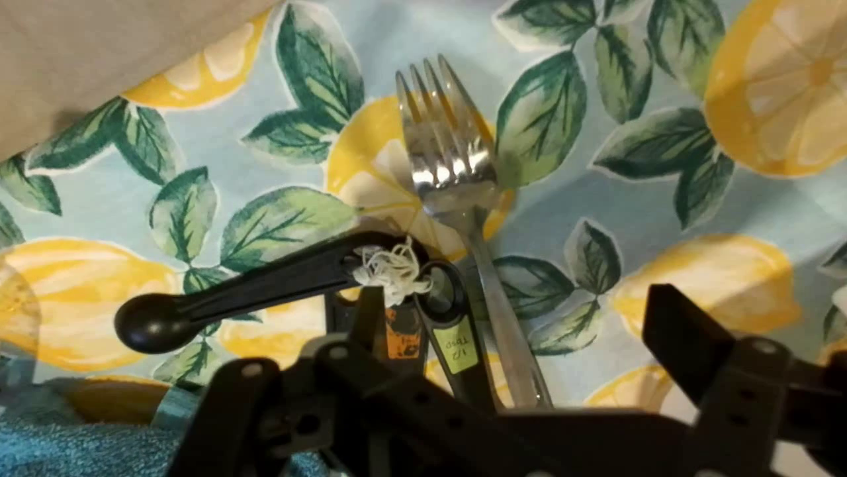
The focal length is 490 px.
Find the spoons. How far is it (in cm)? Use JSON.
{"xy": [302, 272], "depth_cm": 20.3}
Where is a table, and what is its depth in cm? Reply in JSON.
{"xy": [761, 205], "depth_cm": 20.5}
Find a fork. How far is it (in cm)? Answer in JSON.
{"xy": [460, 191], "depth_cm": 18.6}
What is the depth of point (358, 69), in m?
0.18
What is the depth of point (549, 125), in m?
0.19
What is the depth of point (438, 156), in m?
0.18
